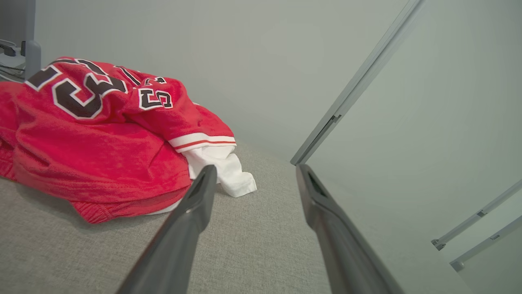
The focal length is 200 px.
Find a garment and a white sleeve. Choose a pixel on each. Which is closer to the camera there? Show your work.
Garment: pixel (107, 132), depth ~ 19.6 cm
White sleeve: pixel (236, 180), depth ~ 29.1 cm
Depths: 19.6 < 29.1
Closer to the camera: garment
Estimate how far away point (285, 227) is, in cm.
29.5
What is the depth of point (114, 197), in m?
0.168
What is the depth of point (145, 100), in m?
0.208
